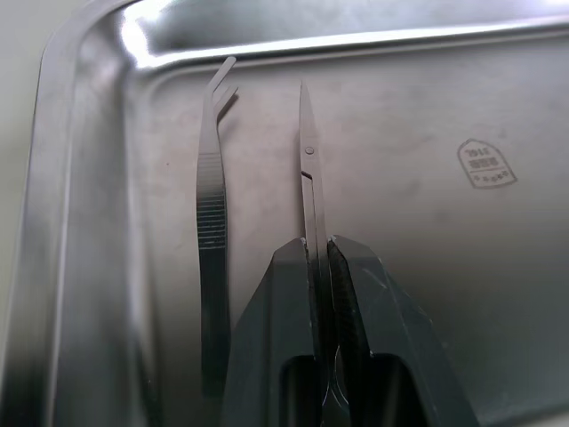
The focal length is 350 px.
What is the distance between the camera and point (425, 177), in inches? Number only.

4.9

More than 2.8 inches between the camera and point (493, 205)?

yes

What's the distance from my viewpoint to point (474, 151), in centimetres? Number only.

13.2

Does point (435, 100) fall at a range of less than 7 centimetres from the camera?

no

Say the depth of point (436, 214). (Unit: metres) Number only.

0.119

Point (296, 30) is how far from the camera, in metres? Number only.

0.148

